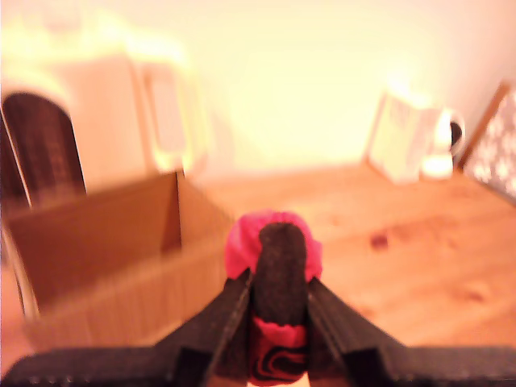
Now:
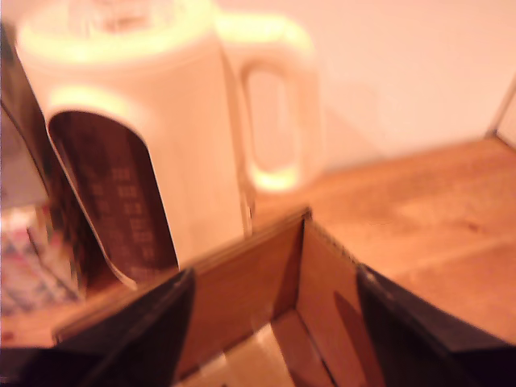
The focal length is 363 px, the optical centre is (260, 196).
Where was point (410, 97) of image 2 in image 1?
[295, 126]
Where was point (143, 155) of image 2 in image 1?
[68, 126]
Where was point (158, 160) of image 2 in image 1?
[78, 131]
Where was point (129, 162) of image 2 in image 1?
[56, 131]
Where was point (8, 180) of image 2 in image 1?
out of view
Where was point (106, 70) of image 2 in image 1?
[45, 64]
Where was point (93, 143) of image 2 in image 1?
[31, 115]
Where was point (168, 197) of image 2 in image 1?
[85, 162]
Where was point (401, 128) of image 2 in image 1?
[291, 150]
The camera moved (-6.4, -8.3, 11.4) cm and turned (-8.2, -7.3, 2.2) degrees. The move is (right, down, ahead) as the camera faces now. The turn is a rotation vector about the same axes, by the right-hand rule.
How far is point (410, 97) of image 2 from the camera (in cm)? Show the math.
Same point in image 1: (295, 126)
Lens distortion: small
With the camera's turn undone = (295, 126) rotated by (8.2, 7.3, -2.2) degrees = (341, 66)
Disparity in x = 341 - 410 = -69 px
Pixels from centre = 341 - 260 = 81 px
Depth = (focal length * move right - pixels from centre * move ahead) / disparity = (363 * (-6.4) - 81 * 11.4) / (-69) = (-2323.2 - 923.4) / (-69) = -3246.6 / (-69) = 47.1 cm
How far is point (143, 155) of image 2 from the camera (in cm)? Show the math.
Same point in image 1: (68, 126)
Lens distortion: small
With the camera's turn undone = (68, 126) rotated by (8.2, 7.3, -2.2) degrees = (115, 82)
Disparity in y = 82 - 155 = -73 px
Pixels from centre = 82 - 196 = -114 px
Depth = (focal length * move down - pixels from centre * move ahead) / disparity = (363 * (-8.3) - (-114) * 11.4) / (-73) = (-3012.9 - (-1299.6)) / (-73) = -1713.3 / (-73) = 23.5 cm
